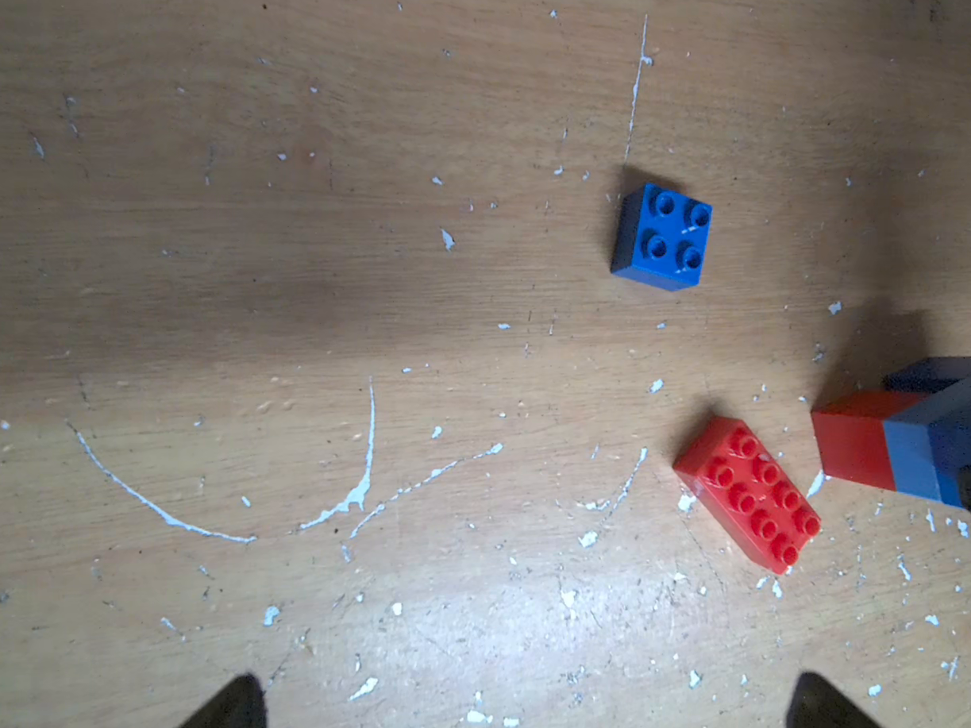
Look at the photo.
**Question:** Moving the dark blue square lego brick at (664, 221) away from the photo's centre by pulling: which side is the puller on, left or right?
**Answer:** right

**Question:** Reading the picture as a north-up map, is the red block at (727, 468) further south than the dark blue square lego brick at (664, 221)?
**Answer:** yes

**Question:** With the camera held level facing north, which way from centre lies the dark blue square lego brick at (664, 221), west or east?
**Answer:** east

